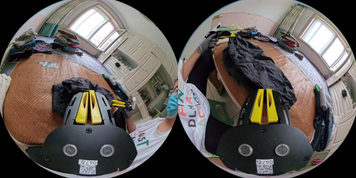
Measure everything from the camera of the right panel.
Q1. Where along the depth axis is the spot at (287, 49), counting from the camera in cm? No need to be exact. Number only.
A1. 84

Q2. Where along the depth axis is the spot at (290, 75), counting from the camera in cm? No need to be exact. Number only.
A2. 47

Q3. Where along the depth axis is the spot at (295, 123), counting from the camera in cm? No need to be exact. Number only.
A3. 27

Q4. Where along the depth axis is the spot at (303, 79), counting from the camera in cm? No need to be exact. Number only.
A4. 54

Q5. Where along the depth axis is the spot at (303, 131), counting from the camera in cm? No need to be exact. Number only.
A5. 26

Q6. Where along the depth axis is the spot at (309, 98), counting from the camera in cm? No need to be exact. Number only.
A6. 43

